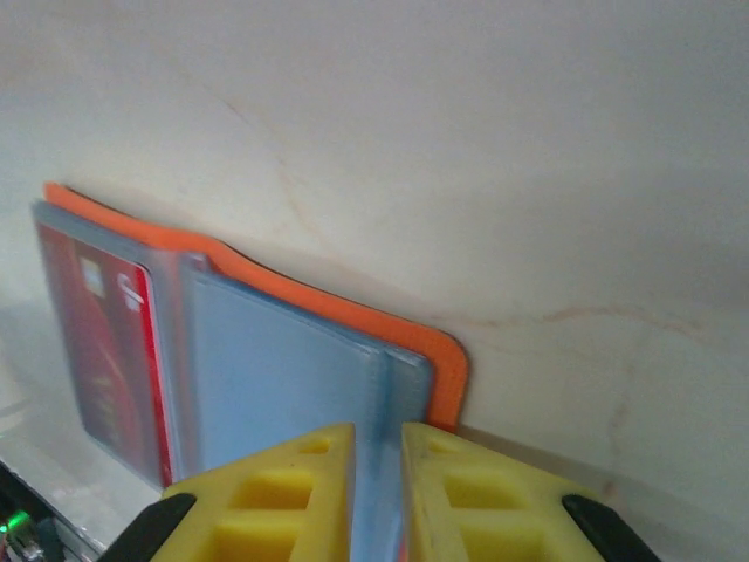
Determine the left-right offset of the raised blue sleeve leaf near (398, 375) from the fingertips. 0.004 m to the right to line up with the raised blue sleeve leaf near (398, 375).
Measured only along the gripper's pointing direction, how far away from the fingertips is the raised blue sleeve leaf near (398, 375)? About 0.007 m along the axis.
Teleop check: in the wrist view, should I jog up or down to line up with the raised blue sleeve leaf near (398, 375), and how far? About 0.013 m up.
